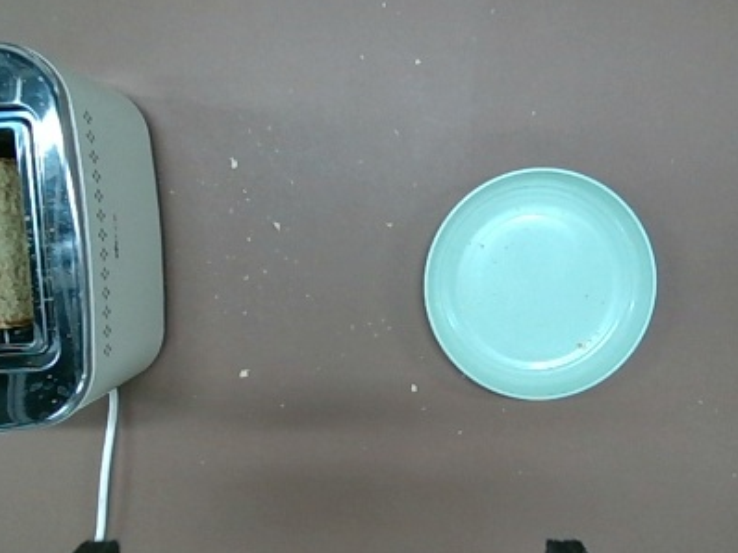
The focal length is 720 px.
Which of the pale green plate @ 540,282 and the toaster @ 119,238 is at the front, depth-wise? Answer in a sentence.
Checking the pale green plate @ 540,282 against the toaster @ 119,238, the one with less depth is the toaster.

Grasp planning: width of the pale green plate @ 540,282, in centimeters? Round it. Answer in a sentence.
The true width of the pale green plate @ 540,282 is 20 cm.

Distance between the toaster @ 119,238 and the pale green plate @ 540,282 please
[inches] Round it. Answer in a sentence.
Measured point to point, the toaster @ 119,238 and the pale green plate @ 540,282 are 14 in apart.

